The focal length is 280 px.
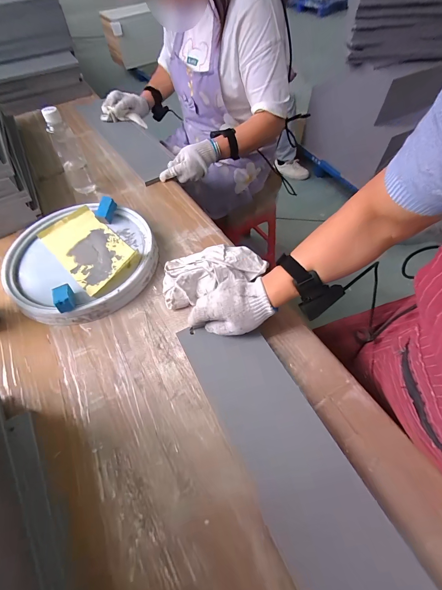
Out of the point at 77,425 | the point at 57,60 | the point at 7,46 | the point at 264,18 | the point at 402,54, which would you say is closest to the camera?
the point at 77,425

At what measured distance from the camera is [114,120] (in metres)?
0.942

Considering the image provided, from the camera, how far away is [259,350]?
1.525 feet

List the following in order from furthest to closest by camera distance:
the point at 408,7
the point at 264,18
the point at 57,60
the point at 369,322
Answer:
the point at 408,7 → the point at 57,60 → the point at 264,18 → the point at 369,322

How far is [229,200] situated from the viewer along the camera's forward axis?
948mm

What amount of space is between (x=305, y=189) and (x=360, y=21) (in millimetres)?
929

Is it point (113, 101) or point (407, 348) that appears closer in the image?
point (407, 348)

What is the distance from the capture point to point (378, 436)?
1.271 feet

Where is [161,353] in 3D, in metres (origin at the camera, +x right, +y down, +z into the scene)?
(-0.101, 0.099, 0.469)

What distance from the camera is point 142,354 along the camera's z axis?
46.9 centimetres

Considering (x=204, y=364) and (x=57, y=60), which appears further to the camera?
(x=57, y=60)

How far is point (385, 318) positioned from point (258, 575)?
1.399 ft

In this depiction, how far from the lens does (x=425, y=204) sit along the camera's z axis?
273 millimetres

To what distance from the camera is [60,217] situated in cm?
62.3

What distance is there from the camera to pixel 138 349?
1.560 ft

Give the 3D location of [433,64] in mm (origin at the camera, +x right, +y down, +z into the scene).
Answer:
(1081, -1169, 1420)

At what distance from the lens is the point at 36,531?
13.32 inches

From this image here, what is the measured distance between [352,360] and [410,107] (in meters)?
1.691

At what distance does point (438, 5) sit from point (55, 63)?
1.757 m

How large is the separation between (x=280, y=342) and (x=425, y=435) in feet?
0.707

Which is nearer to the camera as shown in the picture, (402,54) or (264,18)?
(264,18)

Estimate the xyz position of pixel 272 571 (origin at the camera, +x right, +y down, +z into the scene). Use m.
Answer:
(0.060, 0.325, 0.328)

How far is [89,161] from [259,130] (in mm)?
492
